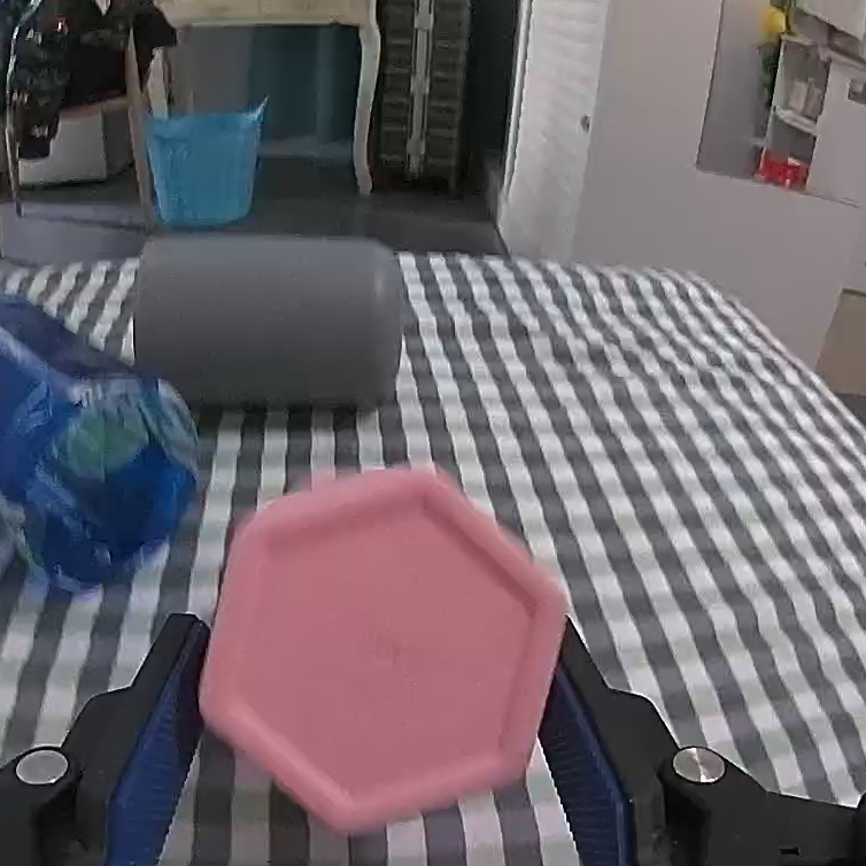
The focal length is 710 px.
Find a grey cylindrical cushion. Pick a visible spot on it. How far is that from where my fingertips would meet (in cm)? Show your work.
Where the fingertips would meet: pixel (366, 635), depth: about 13.1 cm
Grey cylindrical cushion: pixel (242, 321), depth: about 25.8 cm
Forward = object depth - fingertip depth = 25.8 - 13.1 = 12.7 cm
Right of the fingertips: about -4.6 cm
Down from the fingertips: about -8.3 cm
Total distance = sqrt(forward^2 + right^2 + down^2) = sqrt(12.7^2 + (-4.6)^2 + (-8.3)^2) = 15.9 cm
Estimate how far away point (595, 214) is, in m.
1.131
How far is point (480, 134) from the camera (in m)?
2.211
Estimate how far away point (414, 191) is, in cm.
227.3
